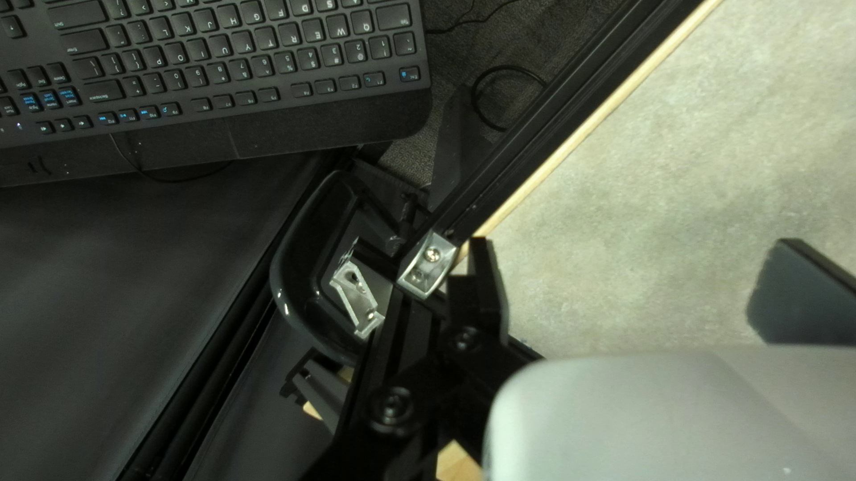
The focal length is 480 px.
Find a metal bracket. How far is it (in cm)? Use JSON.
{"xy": [420, 276], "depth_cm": 26.2}
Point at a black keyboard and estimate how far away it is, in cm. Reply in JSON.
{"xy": [117, 66], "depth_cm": 38.7}
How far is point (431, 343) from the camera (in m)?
0.244
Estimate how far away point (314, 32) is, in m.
0.359
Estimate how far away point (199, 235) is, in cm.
72.5
